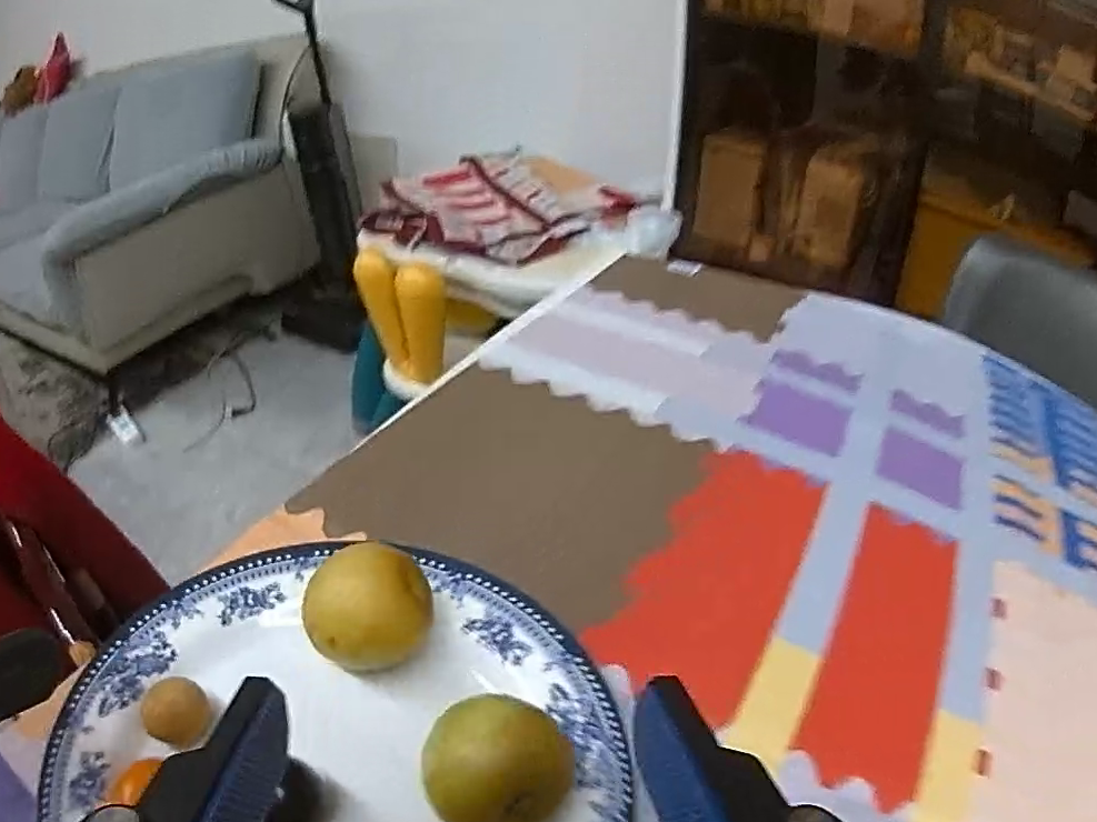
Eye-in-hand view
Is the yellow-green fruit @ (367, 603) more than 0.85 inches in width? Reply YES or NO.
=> YES
